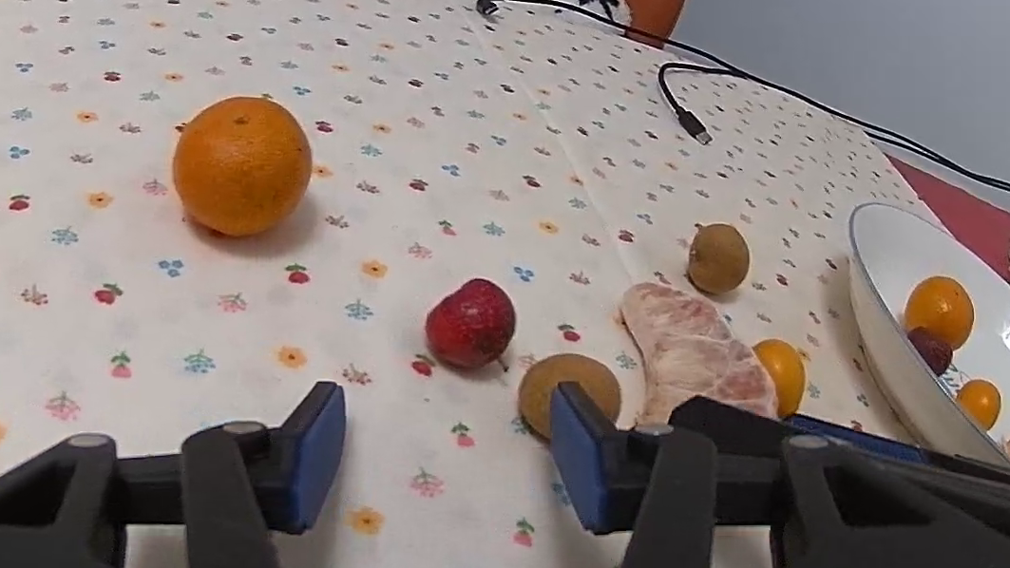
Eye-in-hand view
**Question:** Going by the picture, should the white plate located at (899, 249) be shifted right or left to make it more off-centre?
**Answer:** Right

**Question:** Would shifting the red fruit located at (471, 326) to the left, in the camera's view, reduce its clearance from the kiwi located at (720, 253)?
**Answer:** No

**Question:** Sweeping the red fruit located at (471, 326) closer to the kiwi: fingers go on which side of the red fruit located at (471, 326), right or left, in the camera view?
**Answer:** Left

